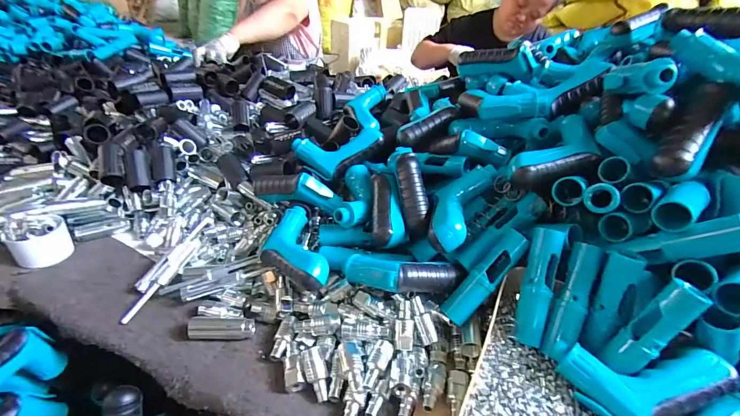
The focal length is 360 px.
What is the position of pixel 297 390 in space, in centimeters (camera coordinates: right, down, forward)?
(-7.5, 18.7, 36.9)

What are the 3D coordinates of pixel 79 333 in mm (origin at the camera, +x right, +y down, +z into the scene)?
(-346, 150, 430)

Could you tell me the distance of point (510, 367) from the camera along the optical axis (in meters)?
0.348

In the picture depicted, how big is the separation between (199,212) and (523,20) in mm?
1297

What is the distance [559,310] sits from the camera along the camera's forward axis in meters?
0.365

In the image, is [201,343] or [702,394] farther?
[201,343]

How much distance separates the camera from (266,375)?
0.384m

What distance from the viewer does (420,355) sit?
39.1 cm

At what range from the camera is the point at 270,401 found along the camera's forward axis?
0.361 m

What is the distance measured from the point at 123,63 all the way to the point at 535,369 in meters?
1.210

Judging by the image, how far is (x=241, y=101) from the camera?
0.739m

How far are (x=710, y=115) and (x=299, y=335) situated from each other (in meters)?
0.480

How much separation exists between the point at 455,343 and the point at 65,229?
0.559 metres

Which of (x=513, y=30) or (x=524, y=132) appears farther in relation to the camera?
(x=513, y=30)

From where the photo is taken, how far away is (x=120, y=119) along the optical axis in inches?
27.14

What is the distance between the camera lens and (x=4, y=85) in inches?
34.91

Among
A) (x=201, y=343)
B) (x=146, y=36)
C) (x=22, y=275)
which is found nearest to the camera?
(x=201, y=343)

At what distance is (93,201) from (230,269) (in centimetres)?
28.2

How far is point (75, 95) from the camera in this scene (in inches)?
32.16

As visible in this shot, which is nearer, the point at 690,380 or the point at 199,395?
the point at 690,380

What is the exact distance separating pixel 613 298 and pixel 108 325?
0.556 m

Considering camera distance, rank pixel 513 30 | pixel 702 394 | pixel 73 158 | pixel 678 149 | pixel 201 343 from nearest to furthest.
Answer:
1. pixel 702 394
2. pixel 678 149
3. pixel 201 343
4. pixel 73 158
5. pixel 513 30

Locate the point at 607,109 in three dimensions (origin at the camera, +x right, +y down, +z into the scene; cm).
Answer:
(28.5, -11.8, 43.2)
